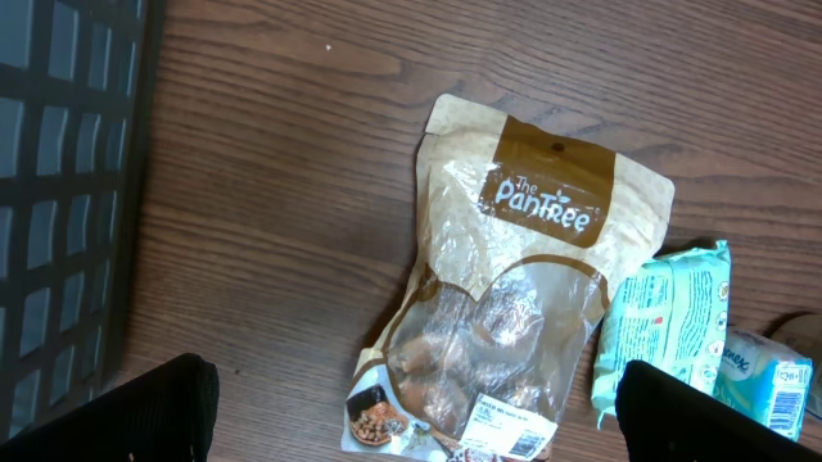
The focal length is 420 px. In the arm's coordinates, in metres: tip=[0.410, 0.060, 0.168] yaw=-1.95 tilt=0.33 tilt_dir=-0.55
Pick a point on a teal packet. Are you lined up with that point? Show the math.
Teal packet: at (665, 316)
Spot straight below the gripper: (394, 249)
Gap right in the picture: about 0.166 m
Gap up in the picture: about -0.037 m
Picture right, in the arm's axes = (cos(yaw), sin(yaw)) = (cos(-1.95), sin(-1.95)) = (-0.370, -0.929)
Picture up, in the arm's axes = (-sin(yaw), cos(yaw)) = (0.929, -0.370)
Move = gap right * picture right + gap up * picture up = 0.166 * (-0.370, -0.929) + (-0.037) * (0.929, -0.370) = (-0.096, -0.141) m
New position = tip + move = (0.410, 0.060) + (-0.096, -0.141) = (0.314, -0.081) m
Length of the move = sqrt((-0.096)^2 + (-0.141)^2) = 0.171 m
Lined up (within 0.02 m)? 0.171 >= 0.02, so no
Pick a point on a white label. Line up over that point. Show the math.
White label: at (509, 431)
Spot straight below the gripper: (394, 249)
Gap right in the picture: about 0.069 m
Gap up in the picture: about -0.105 m
Picture right, in the arm's axes = (cos(yaw), sin(yaw)) = (cos(-1.95), sin(-1.95)) = (-0.370, -0.929)
Picture up, in the arm's axes = (-sin(yaw), cos(yaw)) = (0.929, -0.370)
Move = gap right * picture right + gap up * picture up = 0.069 * (-0.370, -0.929) + (-0.105) * (0.929, -0.370) = (-0.123, -0.025) m
New position = tip + move = (0.410, 0.060) + (-0.123, -0.025) = (0.287, 0.035) m
Length of the move = sqrt((-0.123)^2 + (-0.025)^2) = 0.126 m
Already lined up (within 0.02 m)? 0.126 >= 0.02, so no
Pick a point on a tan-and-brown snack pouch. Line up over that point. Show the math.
Tan-and-brown snack pouch: at (543, 211)
Spot straight below the gripper: (394, 249)
Gap right in the picture: about 0.082 m
Gap up in the picture: about 0.027 m
Picture right, in the arm's axes = (cos(yaw), sin(yaw)) = (cos(-1.95), sin(-1.95)) = (-0.370, -0.929)
Picture up, in the arm's axes = (-sin(yaw), cos(yaw)) = (0.929, -0.370)
Move = gap right * picture right + gap up * picture up = 0.082 * (-0.370, -0.929) + 0.027 * (0.929, -0.370) = (-0.005, -0.086) m
New position = tip + move = (0.410, 0.060) + (-0.005, -0.086) = (0.405, -0.026) m
Length of the move = sqrt((-0.005)^2 + (-0.086)^2) = 0.086 m
Already lined up (within 0.02 m)? 0.086 >= 0.02, so no
